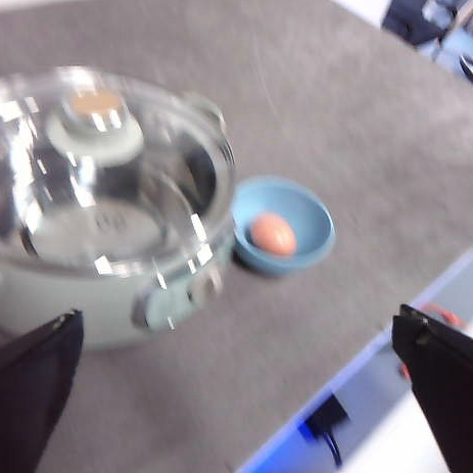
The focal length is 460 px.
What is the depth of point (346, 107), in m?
0.750
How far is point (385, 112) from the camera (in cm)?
76.3
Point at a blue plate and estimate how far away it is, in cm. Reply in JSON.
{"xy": [261, 194], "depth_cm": 54.5}
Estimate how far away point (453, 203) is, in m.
0.652
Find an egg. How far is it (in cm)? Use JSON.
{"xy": [272, 235], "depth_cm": 50.3}
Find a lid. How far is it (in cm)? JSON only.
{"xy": [73, 194], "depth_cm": 44.2}
